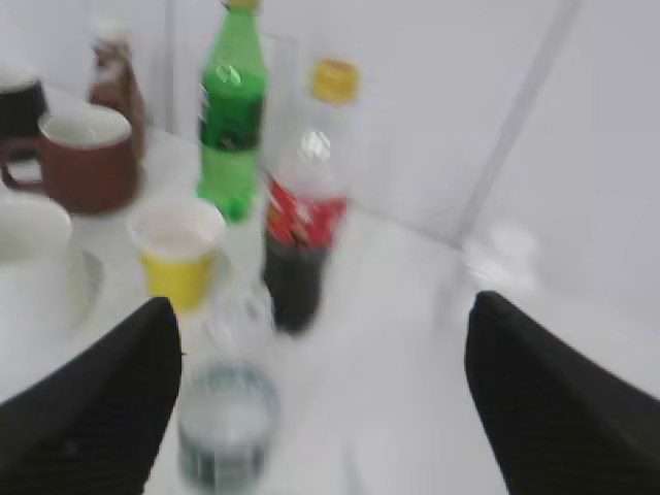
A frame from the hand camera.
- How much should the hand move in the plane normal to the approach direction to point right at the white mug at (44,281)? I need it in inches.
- You'd move 7.5in to the left and 4.1in down.
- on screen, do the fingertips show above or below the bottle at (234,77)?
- The fingertips appear below the bottle at (234,77) in the 2D image.
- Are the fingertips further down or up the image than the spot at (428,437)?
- The fingertips are further up in the image.
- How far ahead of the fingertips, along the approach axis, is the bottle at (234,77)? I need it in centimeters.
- 35.6cm forward.
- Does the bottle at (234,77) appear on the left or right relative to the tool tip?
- Going by the photo, left.
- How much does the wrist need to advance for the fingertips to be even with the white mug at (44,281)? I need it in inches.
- Roughly 8.3in ahead of the tips.
